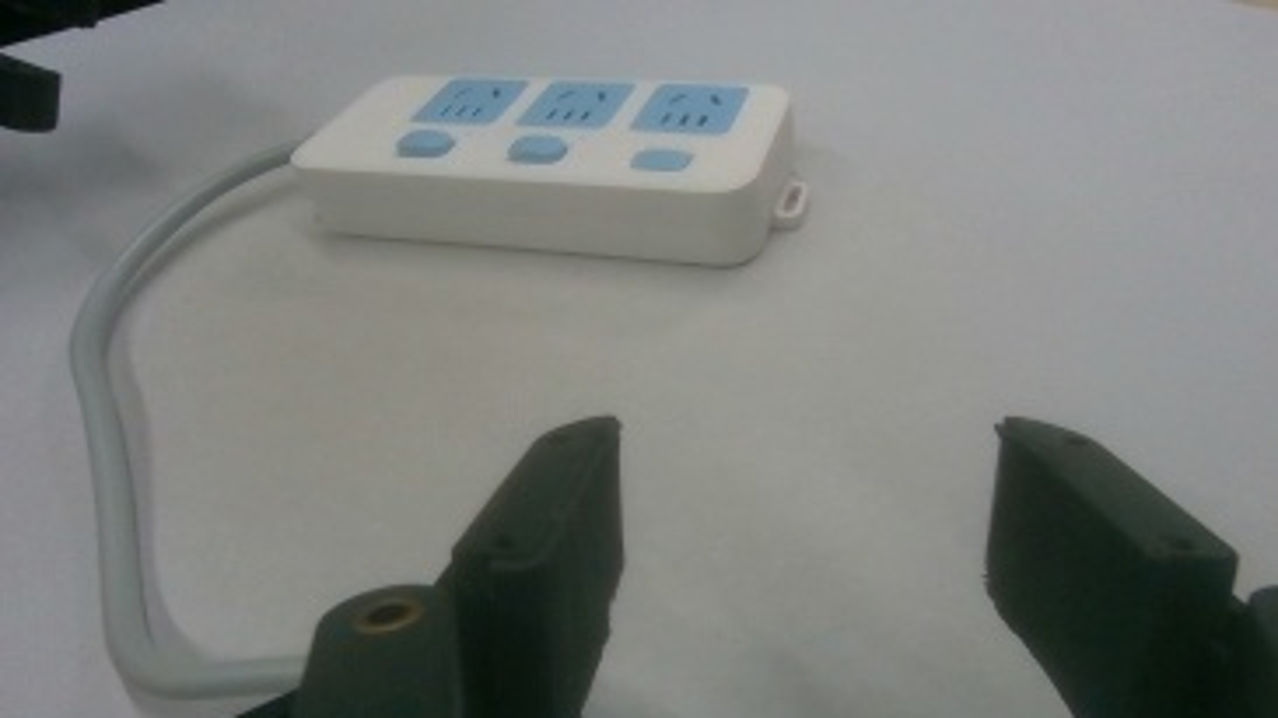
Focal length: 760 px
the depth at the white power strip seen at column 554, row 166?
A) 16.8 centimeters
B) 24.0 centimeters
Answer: B)
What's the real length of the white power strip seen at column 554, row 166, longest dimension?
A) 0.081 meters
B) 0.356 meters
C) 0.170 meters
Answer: C)
